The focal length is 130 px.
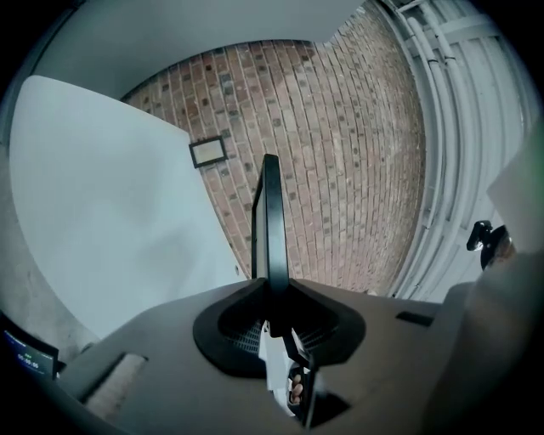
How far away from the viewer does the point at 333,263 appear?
2.954 feet

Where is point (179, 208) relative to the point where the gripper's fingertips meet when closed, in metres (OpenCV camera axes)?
(-0.293, -0.077, 0.228)

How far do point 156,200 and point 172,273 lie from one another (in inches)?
7.14

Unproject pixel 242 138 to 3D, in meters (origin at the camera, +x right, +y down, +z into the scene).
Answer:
(-0.142, -0.352, 0.518)

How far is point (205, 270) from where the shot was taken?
37.9 cm

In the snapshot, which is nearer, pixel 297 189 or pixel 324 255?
pixel 297 189

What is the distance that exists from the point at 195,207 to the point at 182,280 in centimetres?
26.5

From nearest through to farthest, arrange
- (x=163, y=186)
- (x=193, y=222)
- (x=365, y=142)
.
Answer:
(x=163, y=186) → (x=193, y=222) → (x=365, y=142)

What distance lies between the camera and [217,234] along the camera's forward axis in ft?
1.879

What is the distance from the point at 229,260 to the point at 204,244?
0.767 ft

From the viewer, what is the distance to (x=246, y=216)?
65.6cm

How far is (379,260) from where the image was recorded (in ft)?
3.383

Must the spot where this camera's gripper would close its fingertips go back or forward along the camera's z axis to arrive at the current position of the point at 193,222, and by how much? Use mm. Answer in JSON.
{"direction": "forward", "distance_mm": 287}

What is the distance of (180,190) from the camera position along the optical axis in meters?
0.362

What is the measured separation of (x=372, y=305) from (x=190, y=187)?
552 mm

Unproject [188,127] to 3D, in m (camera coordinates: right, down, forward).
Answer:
(-0.391, -0.404, 0.454)

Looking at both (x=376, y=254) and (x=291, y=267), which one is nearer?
(x=291, y=267)

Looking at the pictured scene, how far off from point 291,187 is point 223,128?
424 mm

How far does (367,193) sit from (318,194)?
0.370 meters

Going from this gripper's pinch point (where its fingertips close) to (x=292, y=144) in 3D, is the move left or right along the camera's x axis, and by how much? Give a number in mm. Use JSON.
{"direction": "right", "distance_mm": 80}

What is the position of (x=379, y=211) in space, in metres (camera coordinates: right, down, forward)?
(0.775, -0.039, 0.797)

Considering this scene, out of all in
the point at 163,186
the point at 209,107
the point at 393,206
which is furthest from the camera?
the point at 393,206

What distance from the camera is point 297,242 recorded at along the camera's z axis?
2.518 ft

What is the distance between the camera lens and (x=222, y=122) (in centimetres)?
47.7

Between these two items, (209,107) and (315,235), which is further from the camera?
(315,235)

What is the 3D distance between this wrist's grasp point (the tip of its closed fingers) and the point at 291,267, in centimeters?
79.0

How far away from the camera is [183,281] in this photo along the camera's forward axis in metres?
0.262
